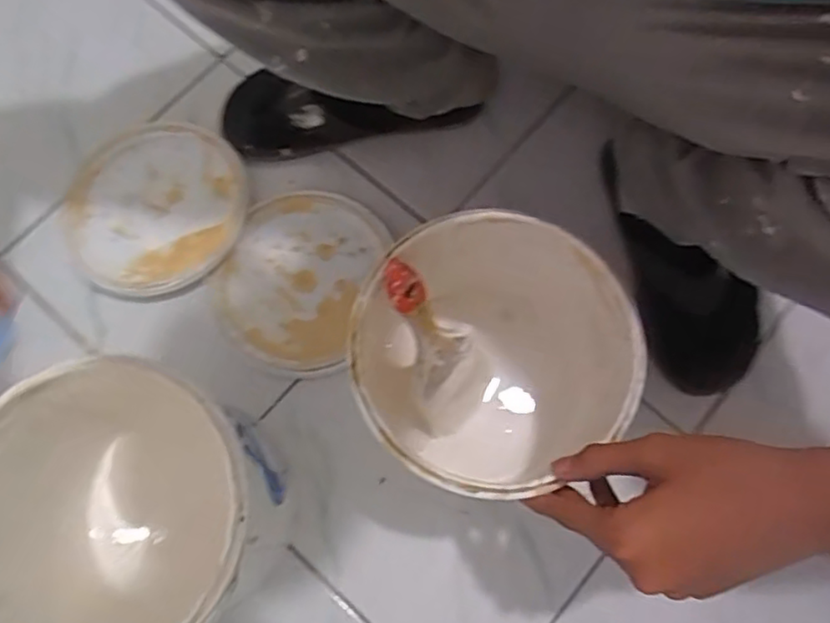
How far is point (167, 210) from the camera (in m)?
0.614
